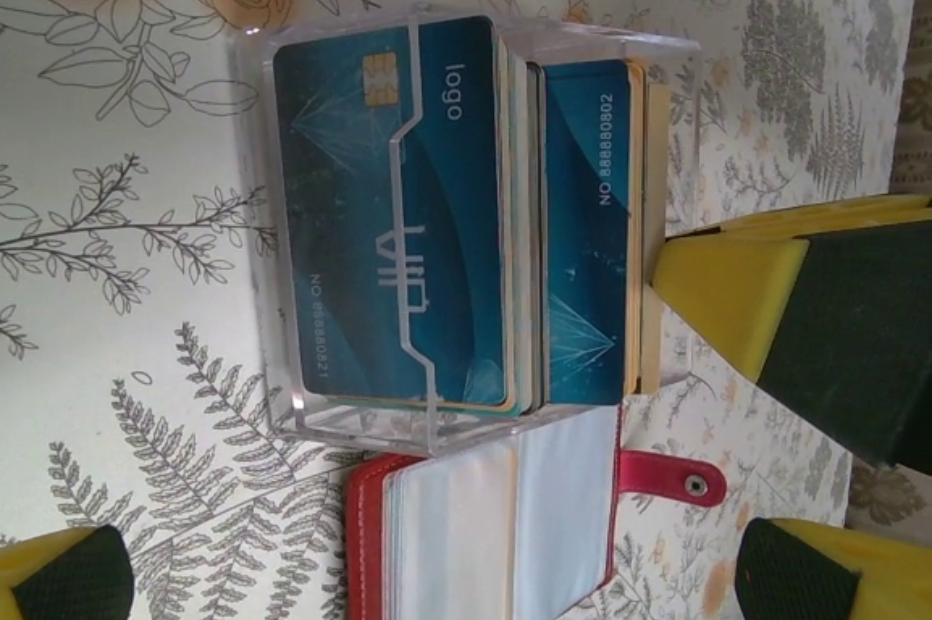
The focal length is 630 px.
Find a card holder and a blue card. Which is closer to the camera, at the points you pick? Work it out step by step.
Card holder: at (474, 544), depth ≈ 22.2 cm
Blue card: at (344, 94), depth ≈ 14.2 cm
Depths: 14.2 < 22.2
Answer: blue card
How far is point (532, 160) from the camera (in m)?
0.147
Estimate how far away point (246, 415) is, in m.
0.167
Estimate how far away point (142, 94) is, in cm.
14.0
